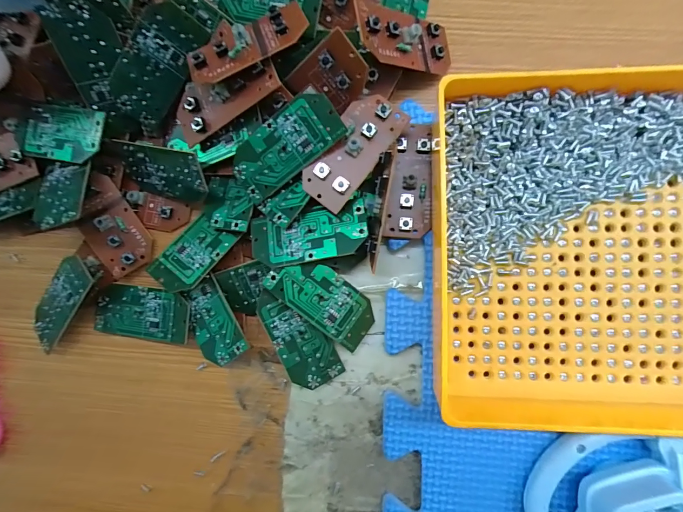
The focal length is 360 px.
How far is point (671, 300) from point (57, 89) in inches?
13.63

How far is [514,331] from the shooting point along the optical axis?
0.569ft

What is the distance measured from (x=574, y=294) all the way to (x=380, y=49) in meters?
0.148

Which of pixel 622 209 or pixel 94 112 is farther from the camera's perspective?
pixel 94 112

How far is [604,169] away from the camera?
166 millimetres

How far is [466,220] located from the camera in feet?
0.563

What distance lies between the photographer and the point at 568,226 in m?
0.171

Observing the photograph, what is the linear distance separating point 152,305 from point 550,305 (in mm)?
207

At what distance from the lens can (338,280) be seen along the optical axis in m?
0.193

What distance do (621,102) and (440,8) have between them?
0.348ft

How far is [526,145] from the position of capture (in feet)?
0.541

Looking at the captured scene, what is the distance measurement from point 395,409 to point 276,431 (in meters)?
0.069

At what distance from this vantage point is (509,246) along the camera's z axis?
0.563ft

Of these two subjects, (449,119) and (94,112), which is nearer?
(449,119)

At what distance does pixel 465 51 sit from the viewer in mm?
200

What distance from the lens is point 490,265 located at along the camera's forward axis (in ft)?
0.571

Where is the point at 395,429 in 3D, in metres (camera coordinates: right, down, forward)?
(0.028, 0.091, 0.189)

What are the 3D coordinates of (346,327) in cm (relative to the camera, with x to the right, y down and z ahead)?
(0.2, 3.8, 19.2)

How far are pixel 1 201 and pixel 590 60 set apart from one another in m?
0.342

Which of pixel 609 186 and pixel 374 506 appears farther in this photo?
pixel 374 506

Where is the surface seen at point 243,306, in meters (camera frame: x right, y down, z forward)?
(-0.055, 0.028, 0.202)
